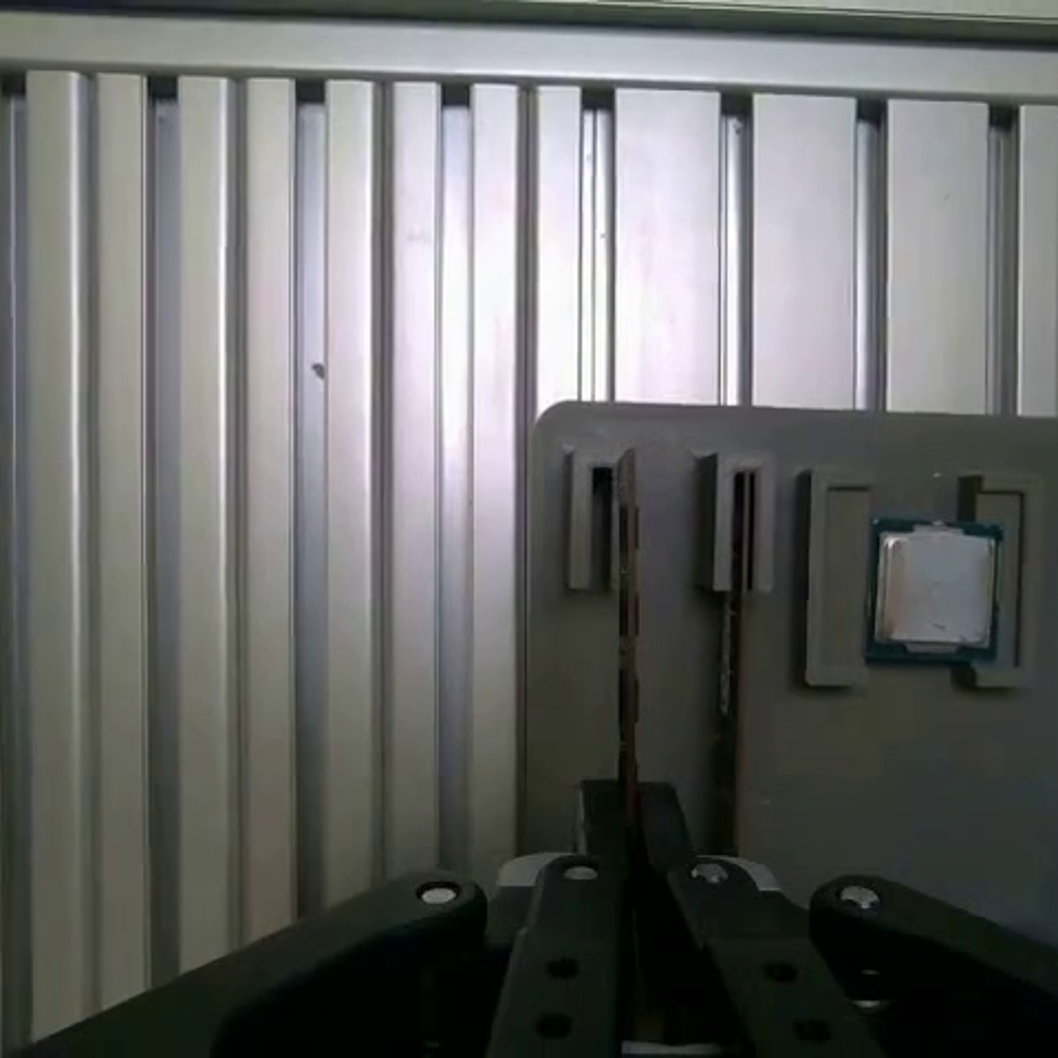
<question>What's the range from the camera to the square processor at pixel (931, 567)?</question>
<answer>Around 0.228 meters.</answer>
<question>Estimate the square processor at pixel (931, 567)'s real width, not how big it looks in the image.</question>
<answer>Around 0.034 meters.</answer>
